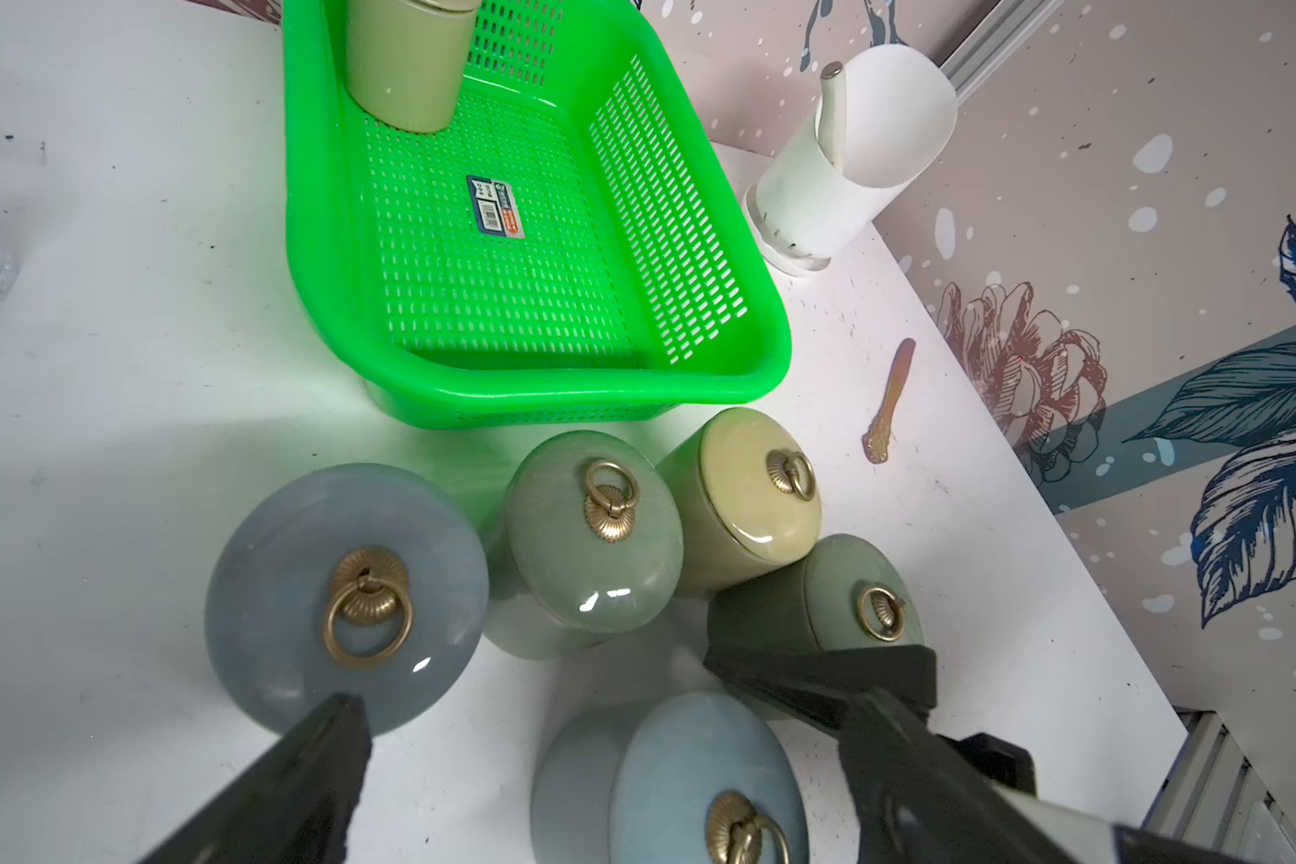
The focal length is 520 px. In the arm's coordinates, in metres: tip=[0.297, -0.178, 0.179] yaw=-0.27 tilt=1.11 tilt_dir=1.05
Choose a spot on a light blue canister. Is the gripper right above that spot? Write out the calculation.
Light blue canister: at (711, 781)
Going straight down, the gripper lands at: (431, 753)
Offset right in the image ≈ 0.076 m
Offset up in the image ≈ -0.010 m
Image right, in the arm's axes = (cos(yaw), sin(yaw)) = (cos(-0.27), sin(-0.27)) = (0.964, -0.267)
Image up, in the arm's axes = (-sin(yaw), cos(yaw)) = (0.267, 0.964)
Move = offset right · image right + offset up · image up = 0.076 · (0.964, -0.267) + (-0.010) · (0.267, 0.964) = (0.071, -0.030) m
New position = tip + move = (0.297, -0.178) + (0.071, -0.030) = (0.368, -0.208) m
Distance to move = √(0.071² + (-0.030)²) = 0.077 m
Lined up (within 0.02 m)? 0.077 ≥ 0.02, so no
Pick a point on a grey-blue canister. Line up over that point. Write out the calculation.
Grey-blue canister: at (346, 583)
Going straight down, the gripper lands at: (431, 753)
Offset right in the image ≈ -0.049 m
Offset up in the image ≈ 0.034 m
Image right, in the arm's axes = (cos(yaw), sin(yaw)) = (cos(-0.27), sin(-0.27)) = (0.964, -0.267)
Image up, in the arm's axes = (-sin(yaw), cos(yaw)) = (0.267, 0.964)
Move = offset right · image right + offset up · image up = -0.049 · (0.964, -0.267) + 0.034 · (0.267, 0.964) = (-0.038, 0.046) m
New position = tip + move = (0.297, -0.178) + (-0.038, 0.046) = (0.259, -0.132) m
Distance to move = √((-0.038)² + 0.046²) = 0.060 m
Lined up already (within 0.02 m)? 0.060 ≥ 0.02, so no
